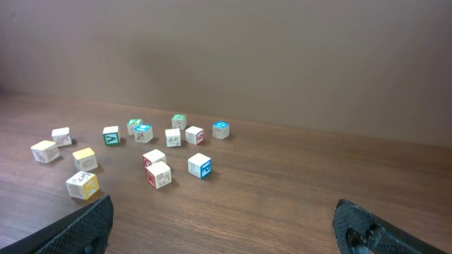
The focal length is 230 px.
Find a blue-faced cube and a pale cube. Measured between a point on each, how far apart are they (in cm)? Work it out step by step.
Blue-faced cube: pixel (200, 161), depth ≈ 39.9 cm
Pale cube: pixel (44, 150), depth ≈ 42.2 cm
Offset in the image plane ≈ 29.3 cm
Depth offset = 42.2 − 39.9 = 2.3 cm
Distance = √(offset in the image plane² + depth offset²) = √(29.3² + 2.3²) = 29.4 cm
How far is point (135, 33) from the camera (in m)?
0.62
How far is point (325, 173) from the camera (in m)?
0.43
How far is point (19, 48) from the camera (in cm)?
74.6
